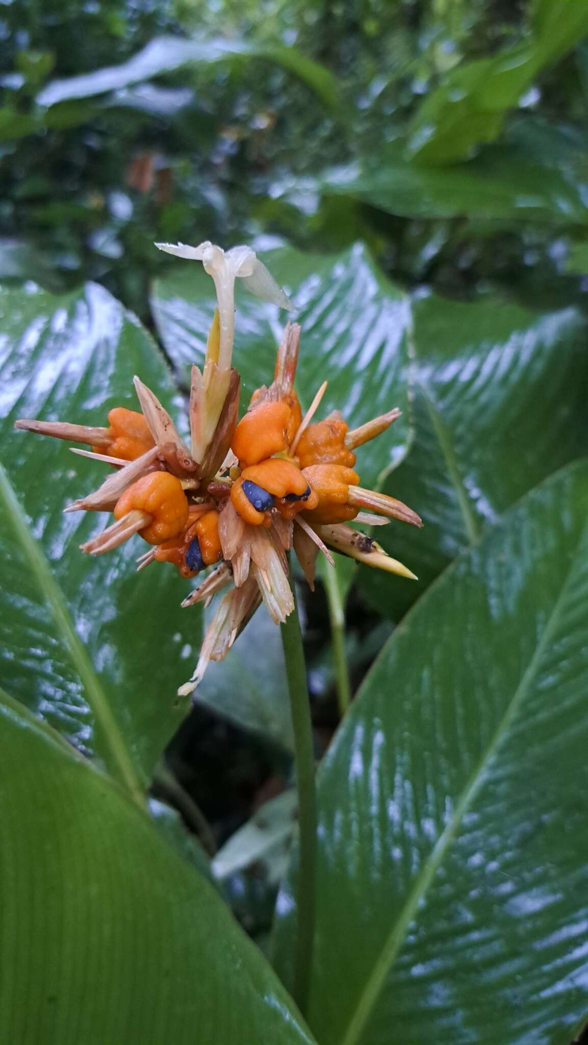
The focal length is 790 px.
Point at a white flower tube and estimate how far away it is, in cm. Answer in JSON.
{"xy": [227, 283], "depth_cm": 15.0}
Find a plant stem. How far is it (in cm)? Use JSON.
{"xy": [303, 804], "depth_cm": 19.1}
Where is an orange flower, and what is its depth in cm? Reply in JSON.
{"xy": [236, 472], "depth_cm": 16.5}
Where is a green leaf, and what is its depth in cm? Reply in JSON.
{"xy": [181, 57], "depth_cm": 43.5}
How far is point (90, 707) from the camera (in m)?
0.24
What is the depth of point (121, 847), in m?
0.17
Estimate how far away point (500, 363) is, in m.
0.37
